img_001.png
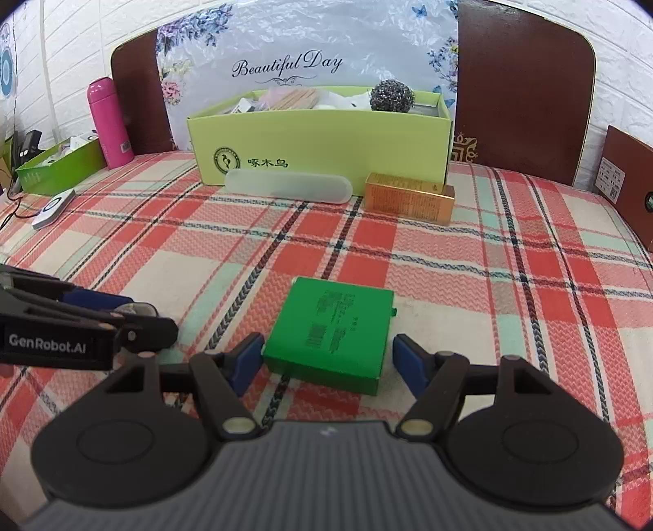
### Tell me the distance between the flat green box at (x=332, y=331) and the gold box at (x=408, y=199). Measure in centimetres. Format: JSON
{"answer_cm": 16.0}

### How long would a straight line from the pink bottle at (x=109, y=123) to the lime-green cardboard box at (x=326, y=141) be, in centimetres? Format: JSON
{"answer_cm": 48.9}

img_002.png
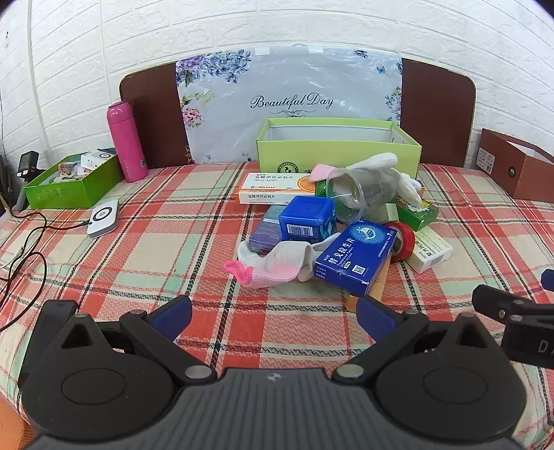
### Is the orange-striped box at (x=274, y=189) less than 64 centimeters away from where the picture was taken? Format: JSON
{"answer": true}

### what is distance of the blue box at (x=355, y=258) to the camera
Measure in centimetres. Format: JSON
{"answer_cm": 24.1}

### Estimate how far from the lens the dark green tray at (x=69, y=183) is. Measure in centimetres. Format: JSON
{"answer_cm": 42.0}

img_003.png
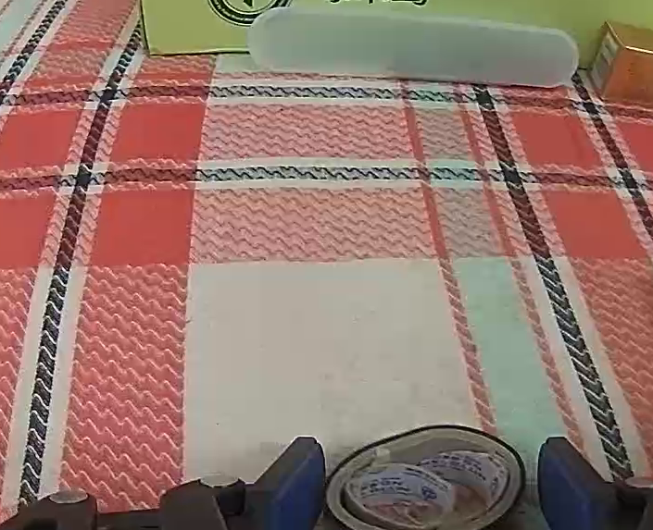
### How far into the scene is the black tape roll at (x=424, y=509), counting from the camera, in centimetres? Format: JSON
{"answer_cm": 14.1}

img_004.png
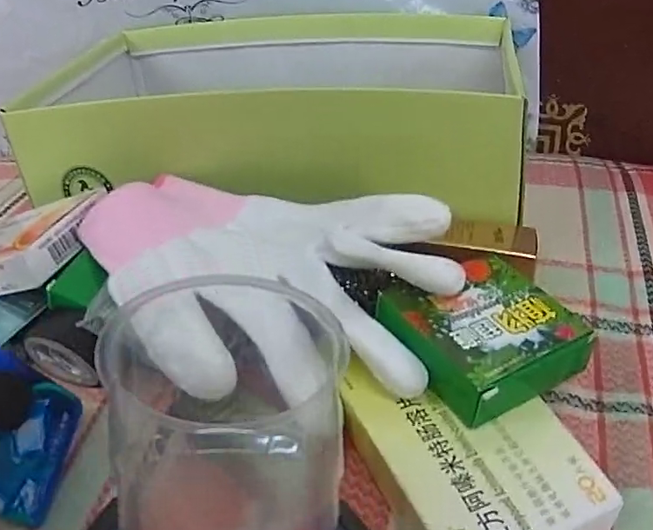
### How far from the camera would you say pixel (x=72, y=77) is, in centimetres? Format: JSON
{"answer_cm": 39.2}

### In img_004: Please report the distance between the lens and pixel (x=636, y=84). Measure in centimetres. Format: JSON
{"answer_cm": 39.8}

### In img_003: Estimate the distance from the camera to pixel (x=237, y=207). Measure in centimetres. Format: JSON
{"answer_cm": 22.8}

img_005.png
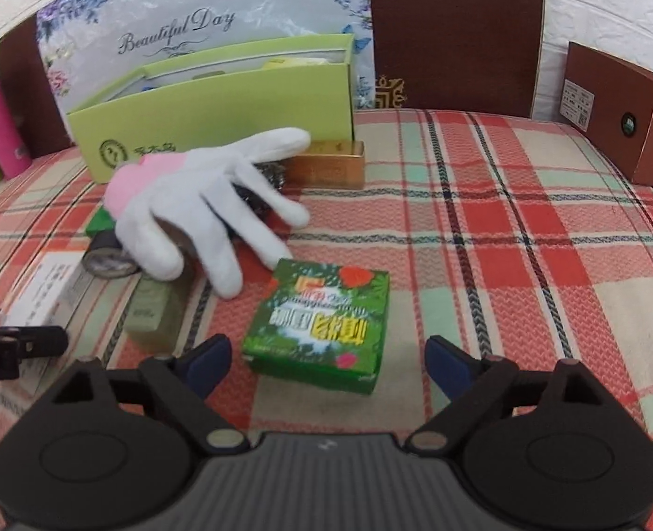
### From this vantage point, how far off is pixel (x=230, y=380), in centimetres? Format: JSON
{"answer_cm": 15.8}

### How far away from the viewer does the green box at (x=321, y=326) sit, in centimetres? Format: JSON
{"answer_cm": 13.8}

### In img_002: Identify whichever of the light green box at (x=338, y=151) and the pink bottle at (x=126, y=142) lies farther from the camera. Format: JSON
{"answer": "pink bottle"}

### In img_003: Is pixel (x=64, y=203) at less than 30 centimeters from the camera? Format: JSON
{"answer": true}

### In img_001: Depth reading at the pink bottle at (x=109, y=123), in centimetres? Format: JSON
{"answer_cm": 43.6}

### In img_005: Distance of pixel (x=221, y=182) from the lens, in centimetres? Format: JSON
{"answer_cm": 19.8}

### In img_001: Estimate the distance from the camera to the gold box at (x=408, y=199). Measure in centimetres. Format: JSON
{"answer_cm": 25.7}

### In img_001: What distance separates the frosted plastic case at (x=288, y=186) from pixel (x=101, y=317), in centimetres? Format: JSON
{"answer_cm": 22.3}

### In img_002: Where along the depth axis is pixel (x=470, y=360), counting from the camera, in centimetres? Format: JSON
{"answer_cm": 5.1}

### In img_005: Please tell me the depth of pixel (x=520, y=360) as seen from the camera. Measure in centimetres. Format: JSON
{"answer_cm": 15.2}

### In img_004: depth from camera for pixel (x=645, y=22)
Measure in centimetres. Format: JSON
{"answer_cm": 37.3}

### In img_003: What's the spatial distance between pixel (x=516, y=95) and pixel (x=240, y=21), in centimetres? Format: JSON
{"answer_cm": 12.2}

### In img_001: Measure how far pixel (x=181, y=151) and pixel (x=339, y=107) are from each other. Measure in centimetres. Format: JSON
{"answer_cm": 32.4}

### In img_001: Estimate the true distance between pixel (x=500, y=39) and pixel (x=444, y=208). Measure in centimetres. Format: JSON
{"answer_cm": 26.9}

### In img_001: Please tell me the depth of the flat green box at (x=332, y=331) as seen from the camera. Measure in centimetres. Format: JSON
{"answer_cm": 14.5}

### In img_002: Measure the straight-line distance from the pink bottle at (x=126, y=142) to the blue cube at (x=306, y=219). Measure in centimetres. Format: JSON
{"answer_cm": 47.3}

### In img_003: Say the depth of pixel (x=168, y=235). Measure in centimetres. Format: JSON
{"answer_cm": 21.8}

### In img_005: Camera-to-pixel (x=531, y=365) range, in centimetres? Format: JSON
{"answer_cm": 14.9}

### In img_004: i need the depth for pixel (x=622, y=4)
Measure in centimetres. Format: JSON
{"answer_cm": 37.2}

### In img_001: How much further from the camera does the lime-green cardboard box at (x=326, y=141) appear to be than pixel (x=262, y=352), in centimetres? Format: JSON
{"answer_cm": 12.4}

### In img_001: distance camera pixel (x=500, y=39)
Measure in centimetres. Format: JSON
{"answer_cm": 26.2}

